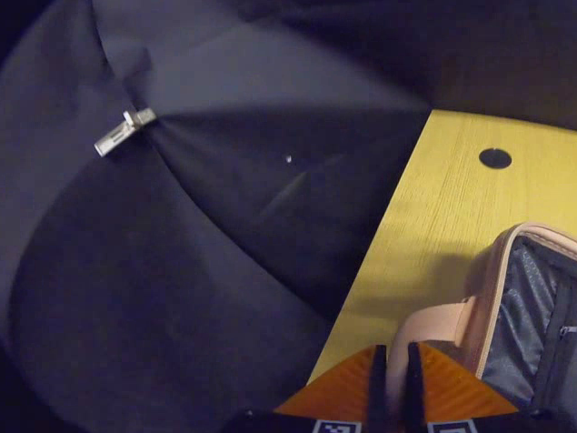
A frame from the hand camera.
| estimated 3D distance, point (505, 212) to point (552, 335) | 18.0 cm |
| point (561, 196) camera distance | 24.2 cm |
| camera range to point (509, 60) | 26.9 cm |
| lens-to-point (475, 222) distance | 27.7 cm |
| Distance (point (378, 339), point (498, 118)) | 44.3 cm |
| range delta point (505, 212) minus point (552, 335) | 12.3 cm |
| point (378, 339) distance from viewpoint | 24.4 cm |
| point (498, 118) camera range | 37.2 cm |
